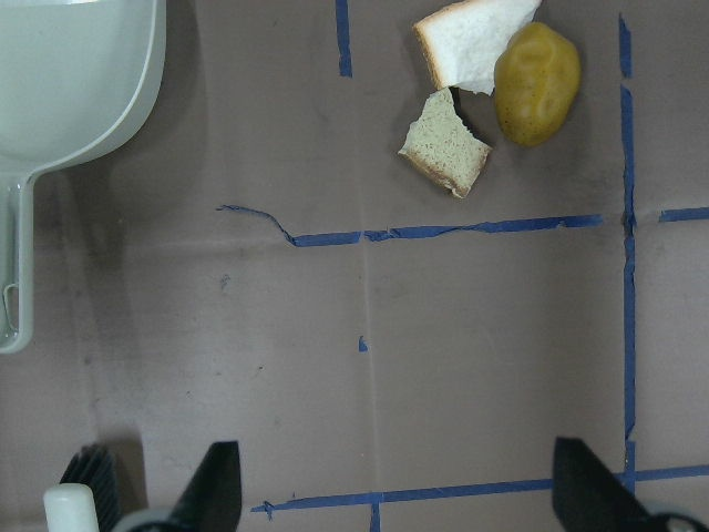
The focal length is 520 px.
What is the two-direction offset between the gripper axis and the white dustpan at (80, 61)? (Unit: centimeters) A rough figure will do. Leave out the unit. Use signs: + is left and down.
(24, -20)
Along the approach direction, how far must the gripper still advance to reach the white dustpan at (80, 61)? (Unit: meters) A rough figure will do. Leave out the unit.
0.29
